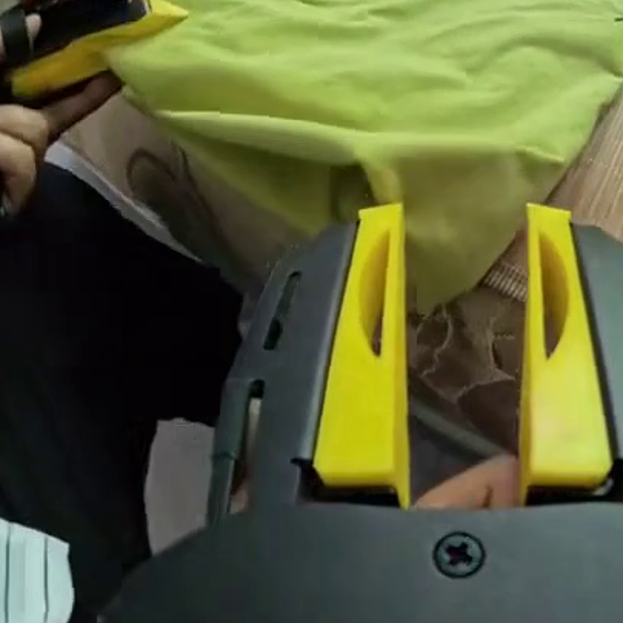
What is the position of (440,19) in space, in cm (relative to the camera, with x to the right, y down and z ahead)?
(8.0, -21.1, 25.4)

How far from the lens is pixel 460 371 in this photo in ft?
0.784

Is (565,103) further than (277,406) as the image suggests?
Yes

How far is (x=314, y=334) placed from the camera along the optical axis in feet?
0.287

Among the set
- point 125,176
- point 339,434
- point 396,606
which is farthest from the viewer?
point 125,176

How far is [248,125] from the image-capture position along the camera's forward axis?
22.0 cm

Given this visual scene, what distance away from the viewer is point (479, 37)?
23.8cm

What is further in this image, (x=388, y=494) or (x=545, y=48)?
(x=545, y=48)

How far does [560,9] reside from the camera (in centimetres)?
23.3

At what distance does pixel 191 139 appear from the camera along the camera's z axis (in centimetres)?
25.1

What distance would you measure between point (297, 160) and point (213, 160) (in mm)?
57

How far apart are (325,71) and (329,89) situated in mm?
17

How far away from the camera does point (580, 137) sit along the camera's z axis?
0.644 ft

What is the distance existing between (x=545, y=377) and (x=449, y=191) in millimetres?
147

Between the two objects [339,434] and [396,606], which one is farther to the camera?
[339,434]

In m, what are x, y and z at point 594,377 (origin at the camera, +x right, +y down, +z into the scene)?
(0.047, 0.013, 0.063)

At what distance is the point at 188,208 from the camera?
358mm

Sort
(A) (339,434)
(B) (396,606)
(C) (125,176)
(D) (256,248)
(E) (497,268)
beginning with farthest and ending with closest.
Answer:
(C) (125,176), (D) (256,248), (E) (497,268), (A) (339,434), (B) (396,606)

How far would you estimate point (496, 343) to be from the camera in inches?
8.18

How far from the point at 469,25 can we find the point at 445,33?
0.022m

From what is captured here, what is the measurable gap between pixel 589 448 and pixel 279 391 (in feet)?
0.178

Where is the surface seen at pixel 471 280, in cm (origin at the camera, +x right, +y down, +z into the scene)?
(7.4, -1.4, 19.1)

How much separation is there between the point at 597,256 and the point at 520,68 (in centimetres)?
21.0
